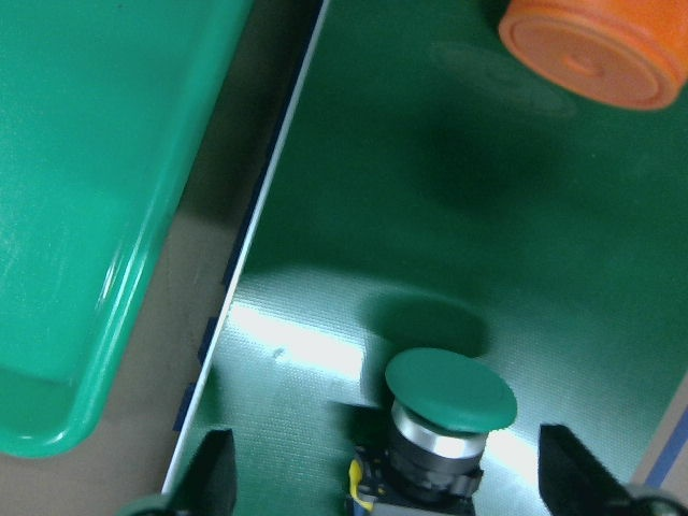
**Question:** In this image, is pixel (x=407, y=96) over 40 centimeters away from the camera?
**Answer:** No

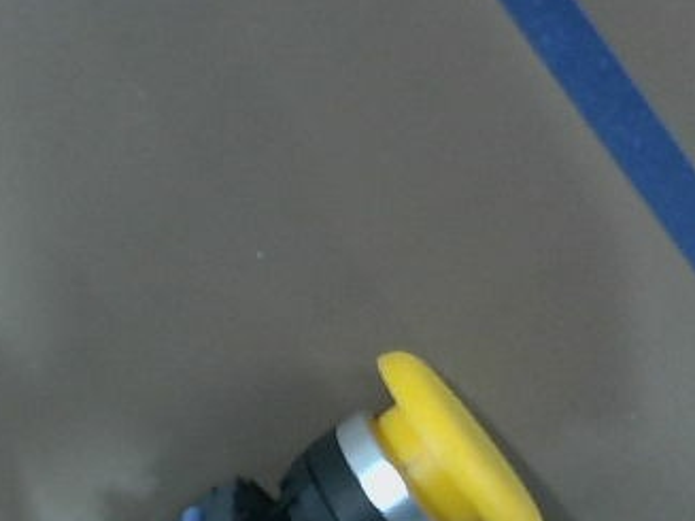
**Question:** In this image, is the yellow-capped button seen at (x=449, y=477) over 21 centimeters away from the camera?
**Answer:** No

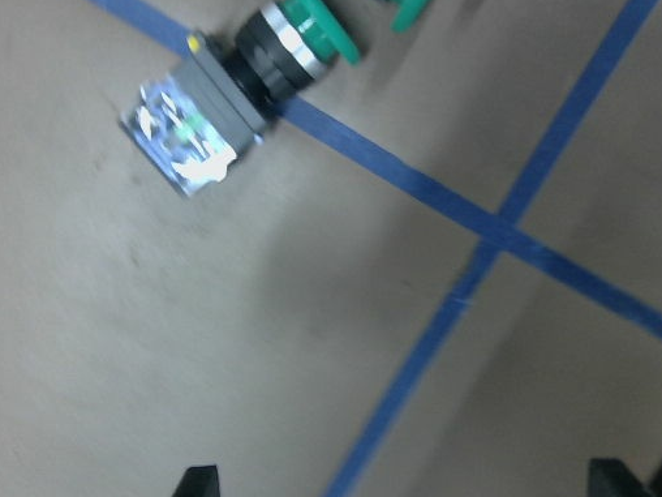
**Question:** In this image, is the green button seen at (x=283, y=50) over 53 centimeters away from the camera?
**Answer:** No

